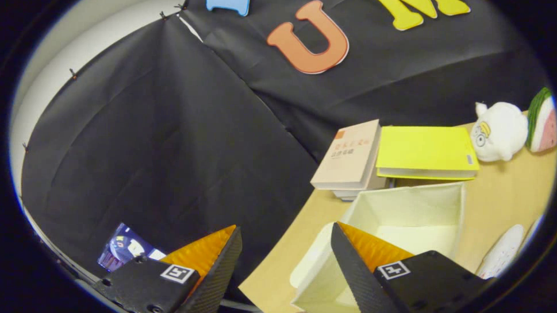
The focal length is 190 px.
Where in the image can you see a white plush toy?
(499, 131)

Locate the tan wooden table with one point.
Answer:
[504, 197]

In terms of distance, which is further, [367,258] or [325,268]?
[325,268]

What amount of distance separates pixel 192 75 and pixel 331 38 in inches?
25.56

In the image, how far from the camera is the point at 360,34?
0.44 metres

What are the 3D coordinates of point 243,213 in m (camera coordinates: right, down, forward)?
(-0.177, 0.331, 0.879)

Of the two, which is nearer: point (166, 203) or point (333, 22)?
point (333, 22)

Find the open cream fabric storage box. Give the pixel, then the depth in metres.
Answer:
(407,215), 0.305 metres

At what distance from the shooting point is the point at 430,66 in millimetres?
366

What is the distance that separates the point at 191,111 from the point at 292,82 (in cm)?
47.5

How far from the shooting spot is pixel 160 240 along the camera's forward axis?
2.326 ft

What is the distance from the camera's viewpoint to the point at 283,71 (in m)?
0.70

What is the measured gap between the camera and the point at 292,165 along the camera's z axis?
3.119 ft

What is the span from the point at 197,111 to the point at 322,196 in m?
0.68

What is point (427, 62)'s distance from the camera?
0.36 meters

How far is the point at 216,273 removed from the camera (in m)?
0.08

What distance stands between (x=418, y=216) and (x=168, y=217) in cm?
96.9

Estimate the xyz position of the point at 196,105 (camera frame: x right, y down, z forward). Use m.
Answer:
(-0.382, -0.264, 0.767)

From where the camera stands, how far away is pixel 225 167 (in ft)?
2.76

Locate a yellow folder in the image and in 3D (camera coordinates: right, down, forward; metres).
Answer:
(424, 151), at (0.346, -0.009, 0.338)
